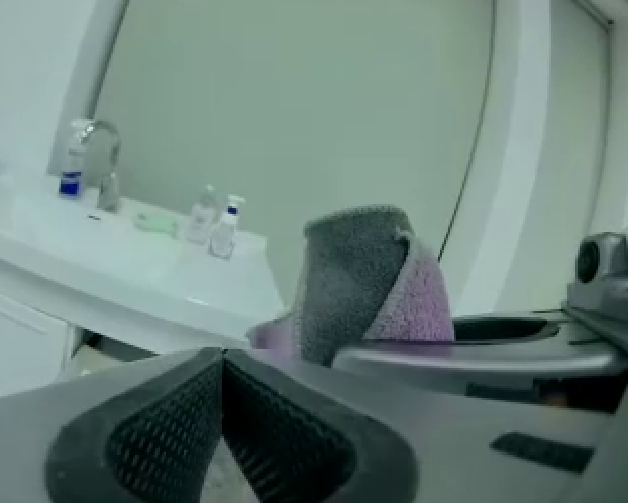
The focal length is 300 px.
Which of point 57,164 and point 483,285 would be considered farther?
point 483,285

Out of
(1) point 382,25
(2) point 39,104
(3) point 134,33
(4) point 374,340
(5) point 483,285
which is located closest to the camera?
(4) point 374,340

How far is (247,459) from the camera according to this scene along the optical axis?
3.62 inches

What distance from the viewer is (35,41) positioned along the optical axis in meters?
0.583

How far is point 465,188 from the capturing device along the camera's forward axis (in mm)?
1323

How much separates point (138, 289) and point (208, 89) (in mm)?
838

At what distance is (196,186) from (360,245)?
1014 mm

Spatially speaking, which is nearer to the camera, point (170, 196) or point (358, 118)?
point (170, 196)

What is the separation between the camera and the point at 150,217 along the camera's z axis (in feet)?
2.543

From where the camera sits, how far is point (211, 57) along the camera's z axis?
0.913 meters

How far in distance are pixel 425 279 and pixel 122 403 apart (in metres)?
0.117

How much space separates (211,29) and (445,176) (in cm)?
110.6

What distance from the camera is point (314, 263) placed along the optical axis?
5.59 inches

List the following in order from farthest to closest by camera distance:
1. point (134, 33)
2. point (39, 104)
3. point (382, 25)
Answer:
point (382, 25) > point (134, 33) > point (39, 104)

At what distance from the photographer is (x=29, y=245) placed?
353mm

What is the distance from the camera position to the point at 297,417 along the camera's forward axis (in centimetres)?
7.2

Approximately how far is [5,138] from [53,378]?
86.1cm

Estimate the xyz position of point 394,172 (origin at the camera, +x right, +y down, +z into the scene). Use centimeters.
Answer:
(32.6, -30.1, 121.4)

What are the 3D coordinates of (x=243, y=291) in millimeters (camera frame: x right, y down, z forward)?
(-134, 82, 591)

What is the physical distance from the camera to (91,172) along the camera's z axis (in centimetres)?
81.0

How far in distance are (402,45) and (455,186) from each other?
619 mm

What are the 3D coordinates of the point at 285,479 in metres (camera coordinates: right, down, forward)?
(-0.004, 0.062, 0.077)

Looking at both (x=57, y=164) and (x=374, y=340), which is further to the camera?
(x=57, y=164)
